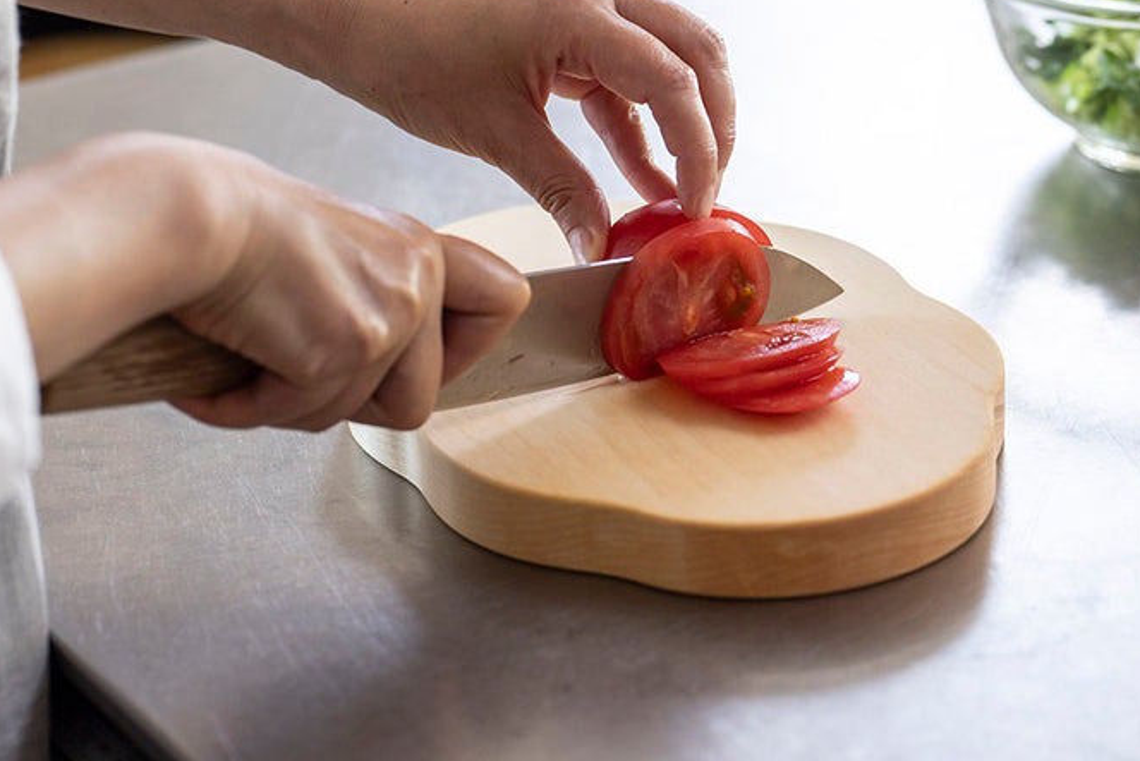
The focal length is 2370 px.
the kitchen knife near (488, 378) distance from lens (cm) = 81
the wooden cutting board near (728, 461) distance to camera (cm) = 80
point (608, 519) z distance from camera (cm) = 77
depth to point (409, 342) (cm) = 72
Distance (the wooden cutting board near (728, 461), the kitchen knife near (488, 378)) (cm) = 9
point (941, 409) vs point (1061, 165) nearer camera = point (941, 409)
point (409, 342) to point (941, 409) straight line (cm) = 21
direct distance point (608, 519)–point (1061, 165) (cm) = 38
